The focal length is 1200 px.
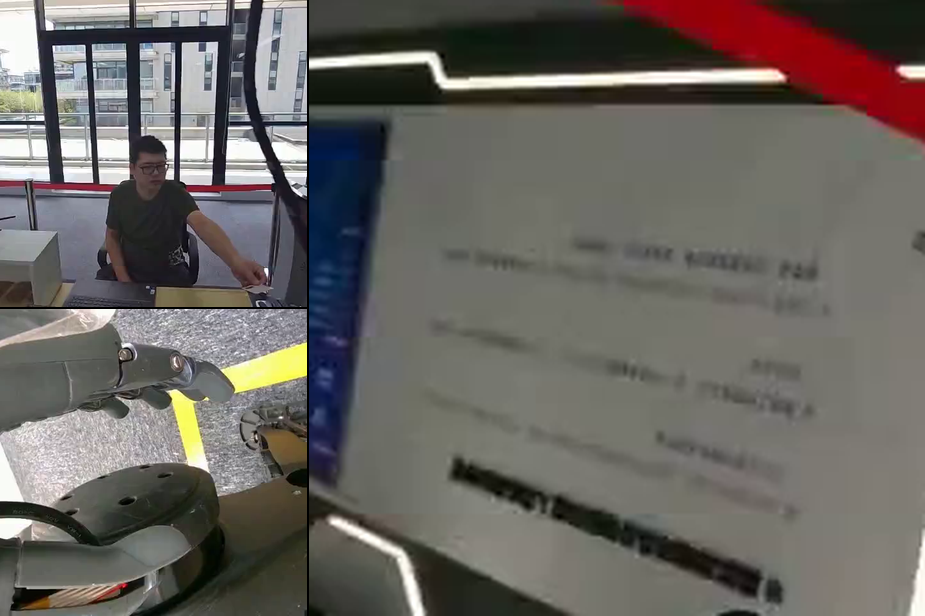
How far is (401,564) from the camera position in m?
4.71

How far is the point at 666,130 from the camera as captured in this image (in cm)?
392.9

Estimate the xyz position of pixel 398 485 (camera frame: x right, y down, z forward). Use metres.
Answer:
(-0.802, 0.690, 4.875)

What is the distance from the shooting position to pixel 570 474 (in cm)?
409.4

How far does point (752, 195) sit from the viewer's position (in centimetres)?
360.3

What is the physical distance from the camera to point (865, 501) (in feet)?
10.22

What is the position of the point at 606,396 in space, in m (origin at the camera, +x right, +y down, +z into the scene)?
(-0.019, 0.290, 3.990)

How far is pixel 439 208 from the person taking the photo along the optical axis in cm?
485.5

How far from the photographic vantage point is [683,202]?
3.83 meters

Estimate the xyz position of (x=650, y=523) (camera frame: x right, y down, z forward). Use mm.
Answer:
(110, 670, 3761)

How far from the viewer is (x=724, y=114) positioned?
3733mm

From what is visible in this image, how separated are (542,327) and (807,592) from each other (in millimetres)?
1487

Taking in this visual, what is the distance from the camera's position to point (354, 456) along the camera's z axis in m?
5.13
